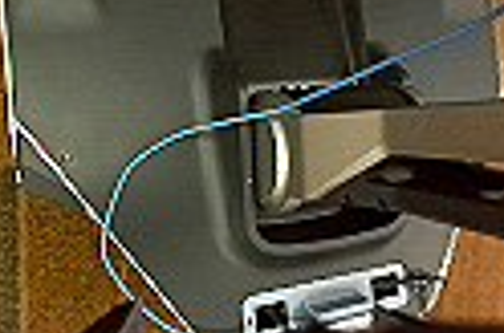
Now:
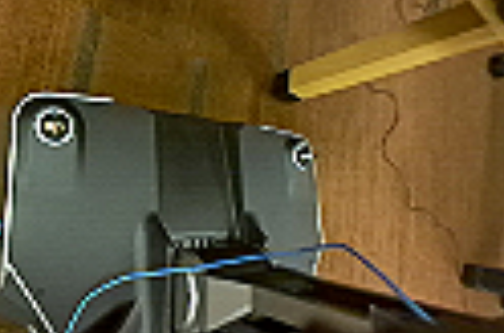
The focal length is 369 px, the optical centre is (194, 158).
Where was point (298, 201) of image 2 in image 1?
[460, 21]
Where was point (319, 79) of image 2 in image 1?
out of view
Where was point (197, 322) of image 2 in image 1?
[290, 192]
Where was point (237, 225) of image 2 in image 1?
[355, 64]
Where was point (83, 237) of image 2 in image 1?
[115, 86]
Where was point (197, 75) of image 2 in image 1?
out of view
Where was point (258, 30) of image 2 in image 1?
out of view
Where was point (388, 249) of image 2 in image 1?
out of view
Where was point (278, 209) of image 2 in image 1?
[424, 35]
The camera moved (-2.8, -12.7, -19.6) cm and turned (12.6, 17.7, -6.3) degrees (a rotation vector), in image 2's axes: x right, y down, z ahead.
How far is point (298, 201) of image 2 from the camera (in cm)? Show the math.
Same point in image 1: (460, 21)
Lens distortion: small
Corrected for the turn = (460, 21) rotated by (-12.6, -17.7, 6.3) degrees = (314, 139)
Disparity in y = 139 − 201 = -62 px
Pixels from centre = 139 − 158 = -19 px
Depth = (focal length × move down − pixels from centre × move ahead) / disparity = (369 × (-12.7) − (-19) × (-19.6)) / (-62) = (-4686.3 − 372.4) / (-62) = -5058.7 / (-62) = 81.6 cm
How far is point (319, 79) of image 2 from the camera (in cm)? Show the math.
Same point in image 1: out of view, so can't triangulate
Estimated depth ≈ 105.7 cm
